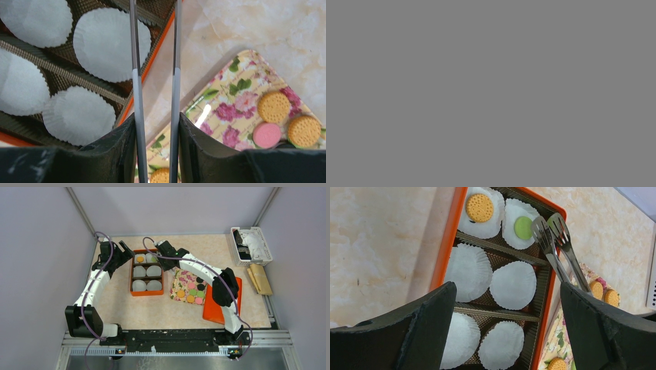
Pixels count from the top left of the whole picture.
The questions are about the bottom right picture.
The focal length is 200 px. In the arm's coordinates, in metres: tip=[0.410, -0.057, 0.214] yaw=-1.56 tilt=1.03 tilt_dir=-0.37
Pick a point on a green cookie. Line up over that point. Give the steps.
Green cookie: pixel (522, 227)
Spot straight below the gripper: (444, 278)
Gap right in the picture ≈ 0.144 m
Gap up in the picture ≈ 0.096 m
Picture right, in the arm's axes = (cos(yaw), sin(yaw)) = (cos(-1.56), sin(-1.56)) = (0.011, -1.000)
Picture up, in the arm's axes = (-sin(yaw), cos(yaw)) = (1.000, 0.011)
Move = gap right × picture right + gap up × picture up = 0.144 × (0.011, -1.000) + 0.096 × (1.000, 0.011) = (0.098, -0.143) m
New position = tip + move = (0.410, -0.057) + (0.098, -0.143) = (0.508, -0.200) m
Distance to move = √(0.098² + (-0.143)²) = 0.173 m
Lined up before the move (within 0.02 m)? 0.173 ≥ 0.02, so no
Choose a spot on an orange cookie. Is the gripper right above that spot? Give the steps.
Orange cookie: pixel (479, 207)
Spot straight below the gripper: (444, 278)
Gap right in the picture ≈ 0.051 m
Gap up in the picture ≈ 0.118 m
Picture right, in the arm's axes = (cos(yaw), sin(yaw)) = (cos(-1.56), sin(-1.56)) = (0.011, -1.000)
Picture up, in the arm's axes = (-sin(yaw), cos(yaw)) = (1.000, 0.011)
Move = gap right × picture right + gap up × picture up = 0.051 × (0.011, -1.000) + 0.118 × (1.000, 0.011) = (0.119, -0.050) m
New position = tip + move = (0.410, -0.057) + (0.119, -0.050) = (0.529, -0.107) m
Distance to move = √(0.119² + (-0.050)²) = 0.129 m
Lined up (within 0.02 m)? 0.129 ≥ 0.02, so no
